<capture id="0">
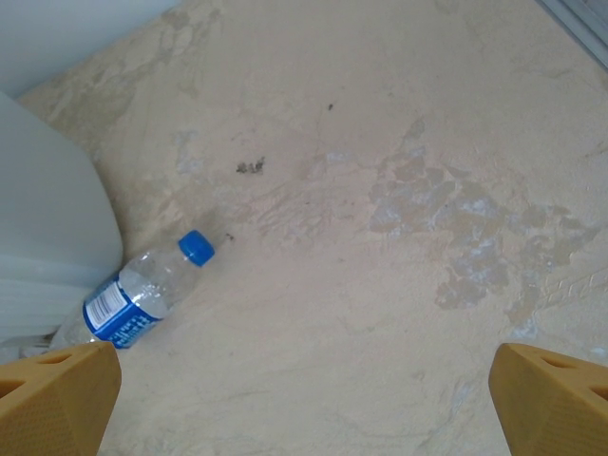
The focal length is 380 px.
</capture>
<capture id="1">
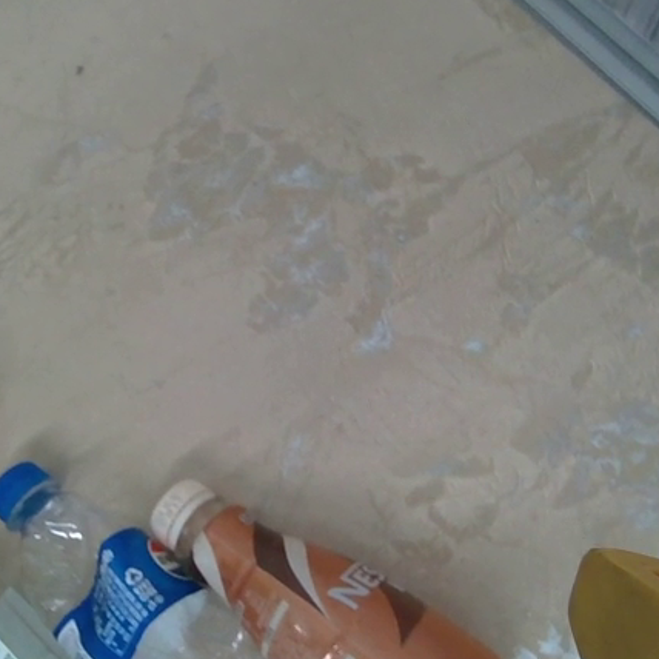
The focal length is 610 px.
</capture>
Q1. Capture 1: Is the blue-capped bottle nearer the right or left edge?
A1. Left.

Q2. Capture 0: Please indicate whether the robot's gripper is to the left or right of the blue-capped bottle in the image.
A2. Right.

